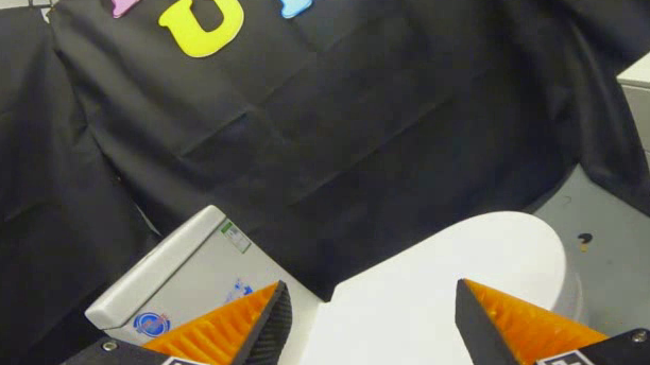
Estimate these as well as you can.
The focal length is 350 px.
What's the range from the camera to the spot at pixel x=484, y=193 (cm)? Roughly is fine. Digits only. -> 107
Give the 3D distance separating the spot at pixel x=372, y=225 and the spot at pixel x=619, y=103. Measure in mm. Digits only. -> 910
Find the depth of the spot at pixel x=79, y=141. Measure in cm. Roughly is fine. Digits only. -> 114
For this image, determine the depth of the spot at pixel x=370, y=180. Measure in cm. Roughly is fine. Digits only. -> 111
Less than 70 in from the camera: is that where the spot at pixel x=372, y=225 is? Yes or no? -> yes
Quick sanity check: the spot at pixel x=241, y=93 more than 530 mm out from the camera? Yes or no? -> yes
